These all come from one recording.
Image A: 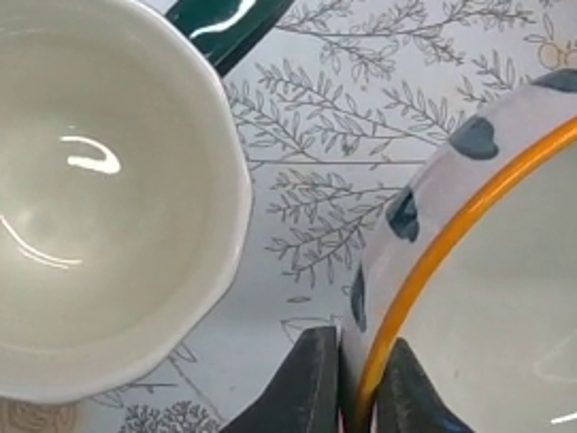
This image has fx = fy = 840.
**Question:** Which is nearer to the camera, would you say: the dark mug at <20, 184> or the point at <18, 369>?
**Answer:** the point at <18, 369>

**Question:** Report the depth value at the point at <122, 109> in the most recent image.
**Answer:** around 183 millimetres

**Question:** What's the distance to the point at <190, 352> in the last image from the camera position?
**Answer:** around 283 millimetres

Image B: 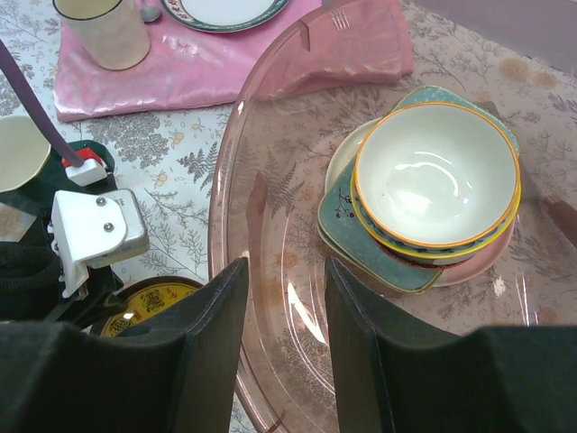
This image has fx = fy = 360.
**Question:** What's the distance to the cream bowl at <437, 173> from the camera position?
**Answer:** around 264 millimetres

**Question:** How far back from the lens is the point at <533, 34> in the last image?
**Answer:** around 475 millimetres

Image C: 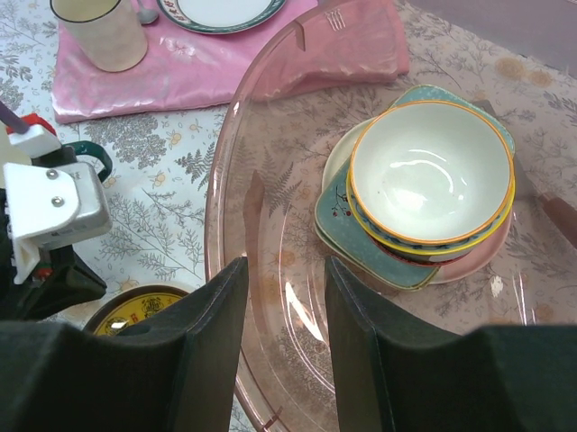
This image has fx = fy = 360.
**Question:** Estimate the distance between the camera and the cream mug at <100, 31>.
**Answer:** around 424 millimetres

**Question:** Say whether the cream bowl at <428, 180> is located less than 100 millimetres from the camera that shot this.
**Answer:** nope

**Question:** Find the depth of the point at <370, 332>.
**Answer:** around 71 millimetres

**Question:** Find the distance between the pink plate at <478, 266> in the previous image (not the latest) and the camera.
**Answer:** around 363 millimetres

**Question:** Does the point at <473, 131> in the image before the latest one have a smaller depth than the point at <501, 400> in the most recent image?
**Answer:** nope

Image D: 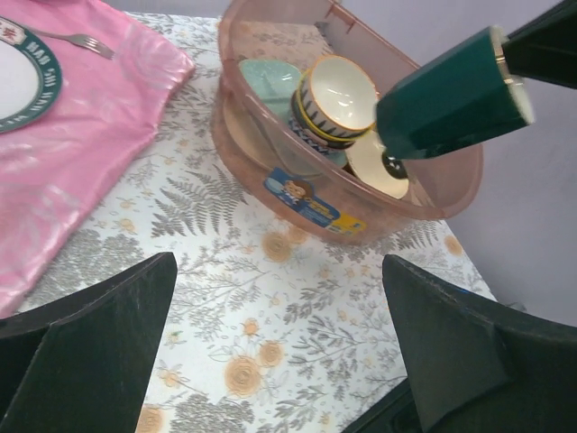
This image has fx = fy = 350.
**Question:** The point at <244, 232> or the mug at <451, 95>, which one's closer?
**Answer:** the mug at <451, 95>

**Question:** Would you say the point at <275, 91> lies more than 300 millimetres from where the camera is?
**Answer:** yep

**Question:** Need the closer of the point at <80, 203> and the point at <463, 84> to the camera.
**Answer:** the point at <463, 84>

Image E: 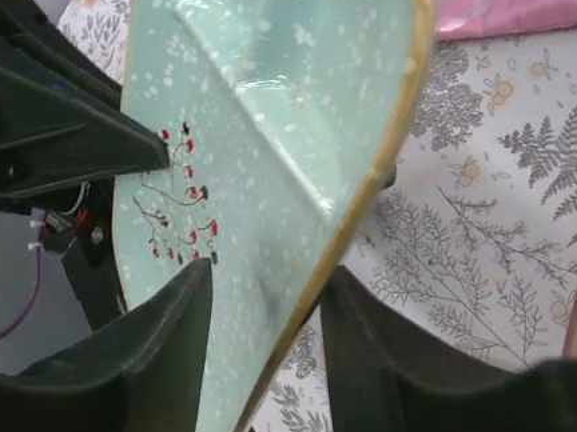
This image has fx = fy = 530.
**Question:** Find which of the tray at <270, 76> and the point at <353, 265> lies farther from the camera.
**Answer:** the point at <353, 265>

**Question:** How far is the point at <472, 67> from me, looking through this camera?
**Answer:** around 376 millimetres

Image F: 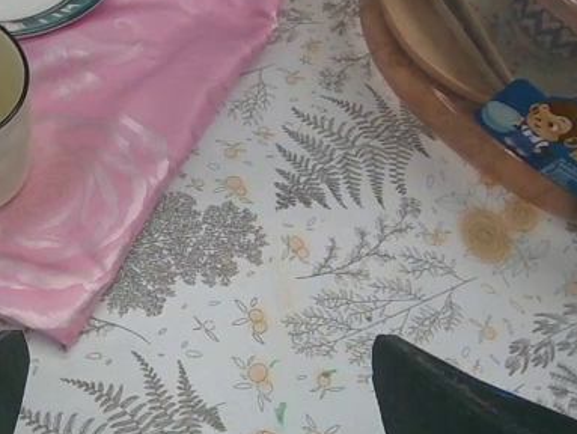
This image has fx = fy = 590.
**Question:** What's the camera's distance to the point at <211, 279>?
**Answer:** around 374 millimetres

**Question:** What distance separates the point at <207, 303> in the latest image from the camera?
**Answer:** around 365 millimetres

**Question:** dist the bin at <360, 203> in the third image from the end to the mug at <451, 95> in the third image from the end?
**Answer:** around 163 millimetres

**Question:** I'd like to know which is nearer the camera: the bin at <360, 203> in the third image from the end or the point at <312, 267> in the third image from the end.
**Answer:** the bin at <360, 203> in the third image from the end

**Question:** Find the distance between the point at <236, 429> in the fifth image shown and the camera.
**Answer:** around 172 millimetres

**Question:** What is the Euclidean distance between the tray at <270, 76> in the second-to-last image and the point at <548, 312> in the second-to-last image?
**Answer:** around 268 millimetres

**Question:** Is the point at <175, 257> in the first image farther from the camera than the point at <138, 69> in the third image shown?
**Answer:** nope

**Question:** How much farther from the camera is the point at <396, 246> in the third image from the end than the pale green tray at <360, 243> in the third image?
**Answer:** 237 millimetres

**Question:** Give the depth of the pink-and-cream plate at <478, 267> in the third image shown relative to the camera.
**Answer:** around 363 millimetres

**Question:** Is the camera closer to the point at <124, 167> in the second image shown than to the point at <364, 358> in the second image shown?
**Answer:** nope

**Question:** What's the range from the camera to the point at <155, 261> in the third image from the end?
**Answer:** around 131 millimetres

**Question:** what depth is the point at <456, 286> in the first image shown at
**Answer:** around 154 millimetres

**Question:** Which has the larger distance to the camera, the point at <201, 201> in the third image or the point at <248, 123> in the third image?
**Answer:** the point at <201, 201> in the third image

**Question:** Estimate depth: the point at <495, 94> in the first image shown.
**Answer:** around 300 millimetres

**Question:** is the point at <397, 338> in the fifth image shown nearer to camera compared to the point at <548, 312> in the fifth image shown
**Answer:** yep

